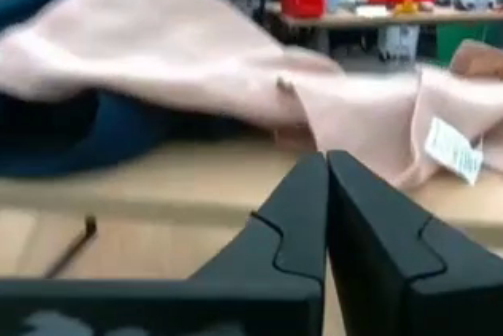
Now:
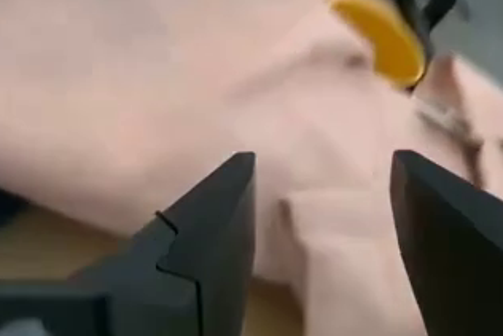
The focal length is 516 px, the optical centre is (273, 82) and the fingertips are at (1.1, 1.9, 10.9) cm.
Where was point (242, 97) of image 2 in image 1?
[249, 67]
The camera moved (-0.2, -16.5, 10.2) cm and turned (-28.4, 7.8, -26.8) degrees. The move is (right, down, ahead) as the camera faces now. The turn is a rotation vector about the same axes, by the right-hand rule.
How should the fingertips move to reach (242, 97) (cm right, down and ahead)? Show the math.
Match in image 1: (249, 67)
Lens distortion: small
Corrected for the turn = (249, 67) rotated by (28.4, -7.8, 26.8) degrees = (248, -239)
Shift in y = -239 - 97 = -336 px
Pixels from centre = -239 - 82 = -321 px
Depth = (focal length * move down - pixels from centre * move ahead) / shift = (516 * (-16.5) - (-321) * 10.2) / (-336) = (-8514 - (-3274.2)) / (-336) = -5239.8 / (-336) = 15.6 cm
Right of the camera = (x - centre x) * depth / focal length = (242 - 273) * 15.6 / 516 = -0.9 cm
Down from the camera = (y - centre y) * depth / focal length = (97 - 82) * 15.6 / 516 = 0.5 cm
Offset = (right, down, depth) - fingertips = (-0.9, 0.5, 15.6) - (1.1, 1.9, 10.9) = (-2.0, -1.4, 4.7) cm
Between the fingers? no
